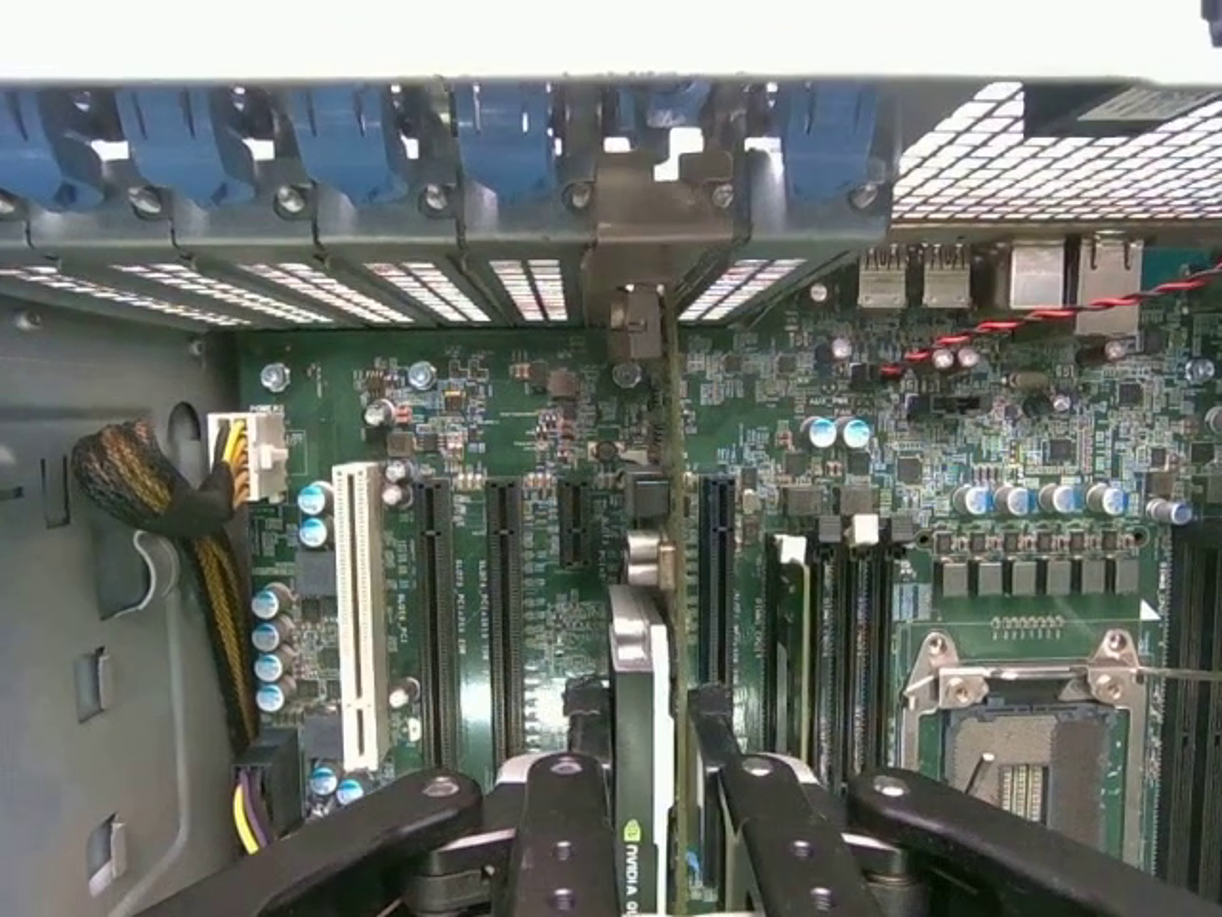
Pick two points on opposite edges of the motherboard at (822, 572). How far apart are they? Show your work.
Physical size ≈ 27.4 cm
Edge pixels: (253, 558), (1171, 581)
Size in pixels = √((1171 − 253)² + (581 − 558)²) = 918 px
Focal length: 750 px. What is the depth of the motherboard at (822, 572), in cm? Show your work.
Depth = focal length × physical size ÷ size in pixels = 750 × 27.4 ÷ 918 = 22.4 cm
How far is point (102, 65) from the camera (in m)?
0.07
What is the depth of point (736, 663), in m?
0.22
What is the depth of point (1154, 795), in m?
0.23
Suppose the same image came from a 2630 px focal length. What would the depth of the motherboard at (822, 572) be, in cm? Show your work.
Depth = focal length × physical size ÷ size in pixels = 2630 × 27.4 ÷ 918 = 78.5 cm
